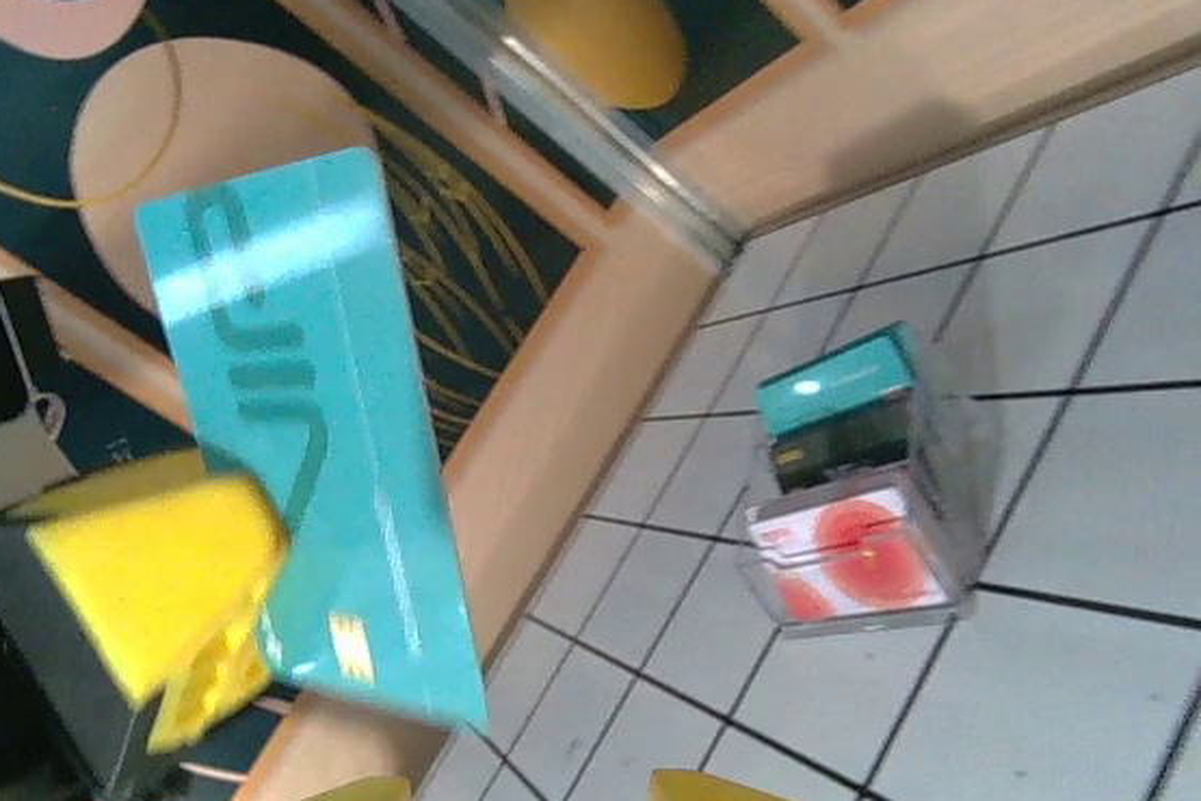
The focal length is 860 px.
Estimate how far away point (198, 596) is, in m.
0.141
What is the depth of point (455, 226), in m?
0.788
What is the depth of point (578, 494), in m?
0.841
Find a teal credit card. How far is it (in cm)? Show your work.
Position in the image: (275, 271)
Edge pixels: (253, 173), (386, 706)
Span in pixels = √((386 - 253)² + (706 - 173)²) = 549 px
Actual span ≈ 8.5 cm
Depth = focal length · actual span / span in pixels = 860 · 8.5 / 549 = 13.3 cm
